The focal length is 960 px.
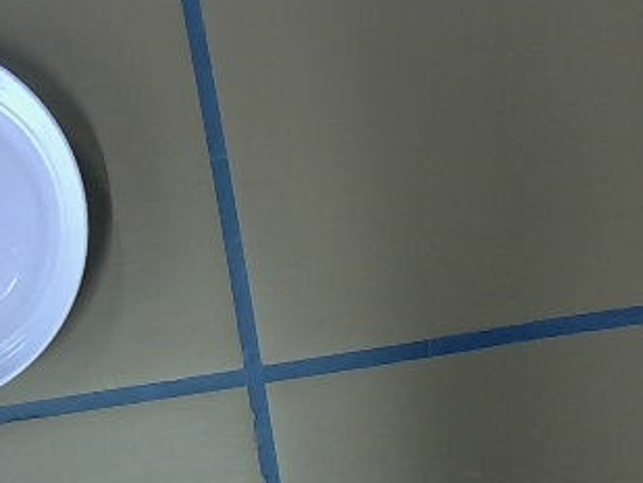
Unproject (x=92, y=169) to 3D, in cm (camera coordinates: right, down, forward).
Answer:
(-12.6, -3.9, 53.0)

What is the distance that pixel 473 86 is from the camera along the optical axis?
52.4cm

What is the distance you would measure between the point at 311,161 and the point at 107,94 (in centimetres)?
11.7

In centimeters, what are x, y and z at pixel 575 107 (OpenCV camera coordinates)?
(13.4, -7.1, 52.2)

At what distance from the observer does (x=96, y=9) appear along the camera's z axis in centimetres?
53.0

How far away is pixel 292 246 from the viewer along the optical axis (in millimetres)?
527

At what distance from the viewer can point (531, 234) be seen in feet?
1.716

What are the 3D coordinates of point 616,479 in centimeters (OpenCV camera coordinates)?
(16.1, 13.0, 52.2)

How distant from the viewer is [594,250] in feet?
1.713

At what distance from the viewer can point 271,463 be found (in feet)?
1.732

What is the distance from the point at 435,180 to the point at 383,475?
164 mm

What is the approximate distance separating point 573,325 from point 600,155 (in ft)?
0.302

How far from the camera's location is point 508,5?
52.3 cm

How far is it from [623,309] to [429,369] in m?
0.108

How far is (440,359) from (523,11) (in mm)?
190

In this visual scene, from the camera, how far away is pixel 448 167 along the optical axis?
524mm

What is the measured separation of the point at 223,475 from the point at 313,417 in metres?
0.060

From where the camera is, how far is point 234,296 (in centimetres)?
52.8
